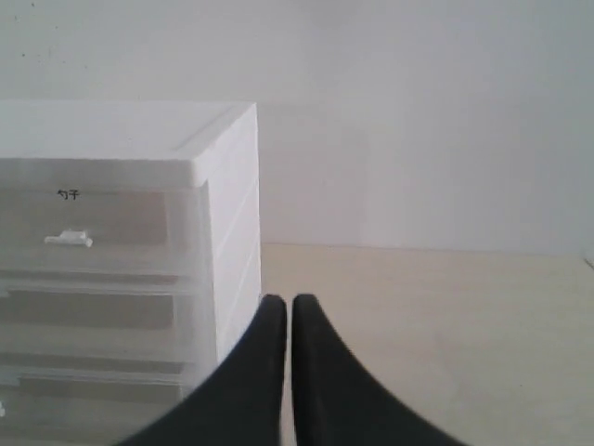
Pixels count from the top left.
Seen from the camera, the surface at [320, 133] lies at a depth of 62 centimetres.
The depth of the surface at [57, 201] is 29 centimetres.
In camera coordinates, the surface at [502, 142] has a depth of 59 centimetres.
